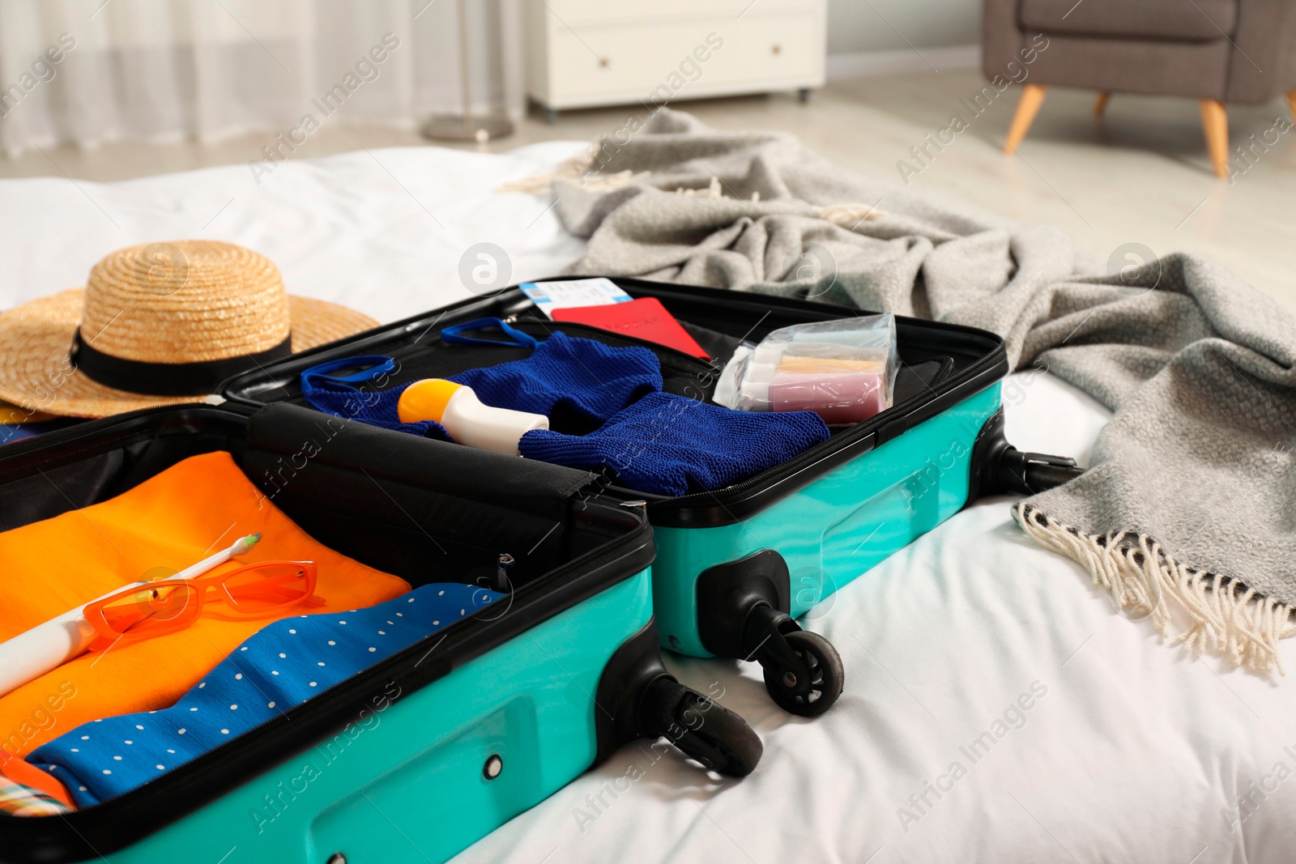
<question>Please tell me whether the red passport or the open suitcase near x=782, y=505 is farther from the camera. Tell me briefly.</question>
<answer>The red passport, it's more distant.</answer>
<question>Camera-to-orange sunglasses range? Tell me briefly.</question>
<answer>About 39.9 in from the camera.</answer>
<question>How far is the orange sunglasses near x=194, y=592 to the clear toiletry pouch near x=816, y=369? Tell me briefly.</question>
<answer>Best guess: 17.2 in.</answer>
<question>Is the spot at pixel x=126, y=686 farther from the camera than the clear toiletry pouch, or is it the other way around? Tell me briefly.</question>
<answer>The clear toiletry pouch is more distant.</answer>
<question>Pick the nearer of the blue polka dot clothing and the spot at pixel x=61, y=233. Tell me briefly.</question>
<answer>It's the blue polka dot clothing.</answer>
